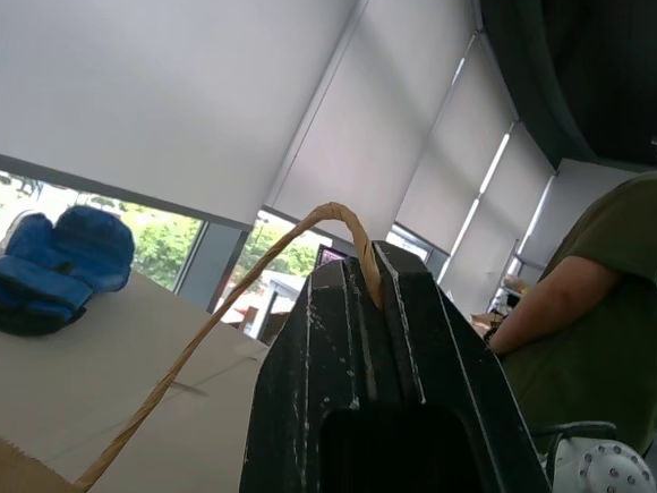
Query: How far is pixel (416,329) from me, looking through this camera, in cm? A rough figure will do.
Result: 7 cm
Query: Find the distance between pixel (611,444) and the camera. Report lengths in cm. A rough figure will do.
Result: 30 cm
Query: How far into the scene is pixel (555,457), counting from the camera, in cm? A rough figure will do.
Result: 31 cm
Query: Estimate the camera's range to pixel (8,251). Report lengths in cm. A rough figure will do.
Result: 54 cm
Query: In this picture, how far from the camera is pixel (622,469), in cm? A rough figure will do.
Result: 29 cm
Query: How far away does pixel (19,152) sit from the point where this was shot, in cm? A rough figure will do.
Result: 82 cm
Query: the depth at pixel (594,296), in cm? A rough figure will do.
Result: 89 cm
